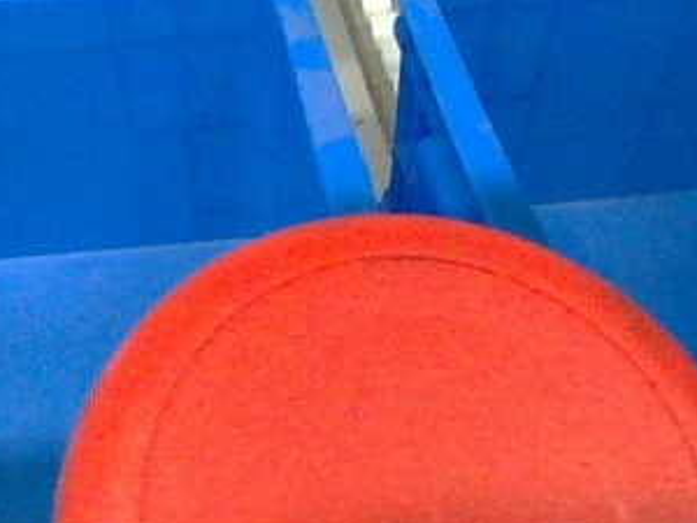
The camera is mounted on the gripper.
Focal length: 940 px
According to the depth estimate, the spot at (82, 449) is 0.07 m from the camera.
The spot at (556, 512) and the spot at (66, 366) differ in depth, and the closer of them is the spot at (556, 512).
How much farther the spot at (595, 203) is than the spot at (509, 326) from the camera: 0.45 m.
